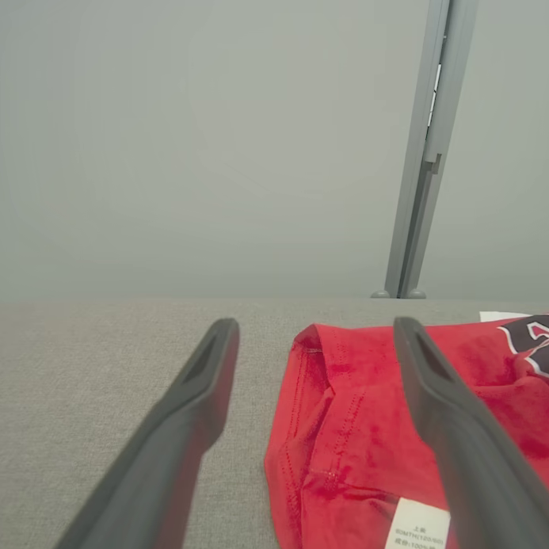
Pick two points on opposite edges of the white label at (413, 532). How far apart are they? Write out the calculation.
Real size ≈ 2.5 cm
Edges: (390, 525), (446, 542)
Apparent size = √((446 - 390)² + (542 - 525)²) = 59 px
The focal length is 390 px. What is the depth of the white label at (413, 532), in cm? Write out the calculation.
Depth = focal length × real size / apparent size = 390 × 2.5 / 59 = 16.5 cm
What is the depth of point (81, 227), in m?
0.634
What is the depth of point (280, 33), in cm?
54.2
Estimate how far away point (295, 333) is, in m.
0.364
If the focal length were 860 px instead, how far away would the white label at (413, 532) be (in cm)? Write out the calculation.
Depth = focal length × real size / apparent size = 860 × 2.5 / 59 = 36.4 cm
